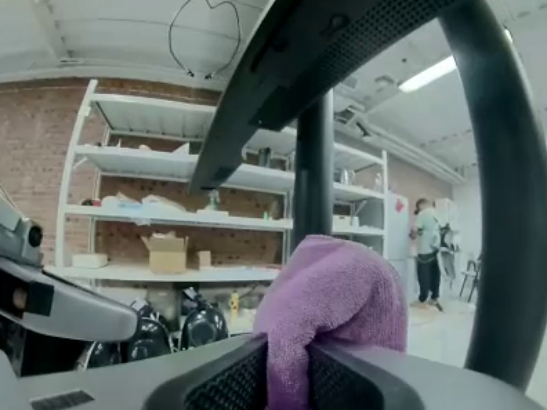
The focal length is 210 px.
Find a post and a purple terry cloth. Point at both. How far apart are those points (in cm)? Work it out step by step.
Post: at (314, 159), depth ≈ 25.4 cm
Purple terry cloth: at (334, 289), depth ≈ 9.9 cm
Gap in the image plane ≈ 11.9 cm
Depth gap = 25.4 − 9.9 = 15.5 cm
Total distance = √(gap in the image plane² + depth gap²) = √(11.9² + 15.5²) = 19.5 cm
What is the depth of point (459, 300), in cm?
272.6
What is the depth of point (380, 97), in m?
2.377
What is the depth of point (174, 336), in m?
1.294
